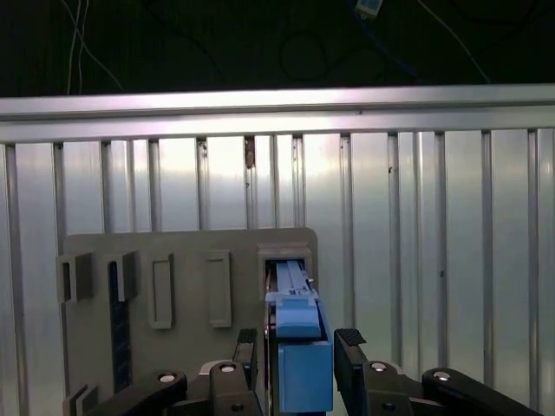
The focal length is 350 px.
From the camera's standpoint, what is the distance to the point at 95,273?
0.906 ft

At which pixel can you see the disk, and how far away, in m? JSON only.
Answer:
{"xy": [295, 290], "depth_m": 0.168}

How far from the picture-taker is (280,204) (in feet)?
0.939

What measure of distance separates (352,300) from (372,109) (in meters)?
0.161

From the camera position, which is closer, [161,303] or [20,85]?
[161,303]

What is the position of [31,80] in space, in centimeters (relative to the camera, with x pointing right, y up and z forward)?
(-77.3, 41.8, 107.9)

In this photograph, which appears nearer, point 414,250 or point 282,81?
point 414,250

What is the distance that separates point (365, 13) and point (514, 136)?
37.24 inches

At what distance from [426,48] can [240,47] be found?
1.881 ft

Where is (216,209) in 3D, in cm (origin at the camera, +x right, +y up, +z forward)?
(-4.9, 0.2, 28.6)

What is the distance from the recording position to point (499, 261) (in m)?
0.289

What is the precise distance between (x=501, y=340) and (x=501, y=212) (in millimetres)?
109

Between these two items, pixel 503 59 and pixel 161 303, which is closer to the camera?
pixel 161 303

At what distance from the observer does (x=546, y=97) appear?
28.1 centimetres

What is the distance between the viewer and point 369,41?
1.056 meters

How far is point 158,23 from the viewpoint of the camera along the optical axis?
1059 millimetres

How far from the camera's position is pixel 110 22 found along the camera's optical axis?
1064mm

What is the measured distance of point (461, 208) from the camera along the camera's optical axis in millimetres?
287
